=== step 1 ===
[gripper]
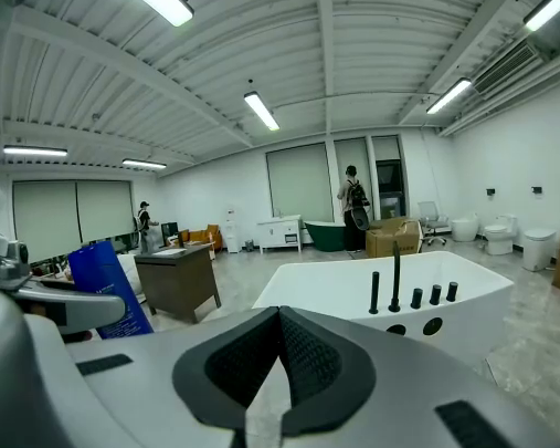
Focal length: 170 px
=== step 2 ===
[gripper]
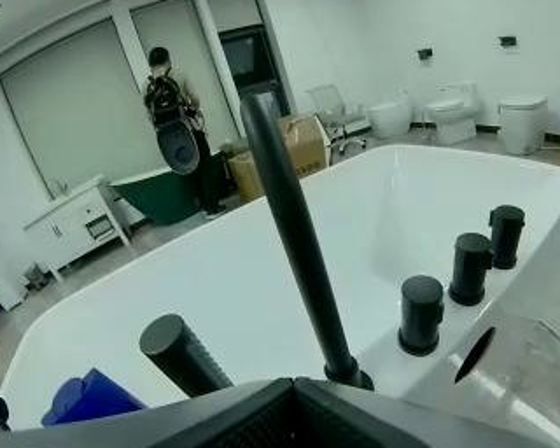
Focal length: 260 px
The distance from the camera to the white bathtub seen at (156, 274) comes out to 75 cm.
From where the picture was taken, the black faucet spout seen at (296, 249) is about 16 cm away.
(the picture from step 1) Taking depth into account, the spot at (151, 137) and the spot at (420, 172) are 605 cm apart.
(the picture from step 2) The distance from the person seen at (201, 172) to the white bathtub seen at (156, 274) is 213 cm.
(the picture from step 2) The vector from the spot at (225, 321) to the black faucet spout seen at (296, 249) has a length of 77 cm.
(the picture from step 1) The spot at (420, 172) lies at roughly 321 cm from the camera.
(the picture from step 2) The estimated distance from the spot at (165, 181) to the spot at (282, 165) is 274 cm.
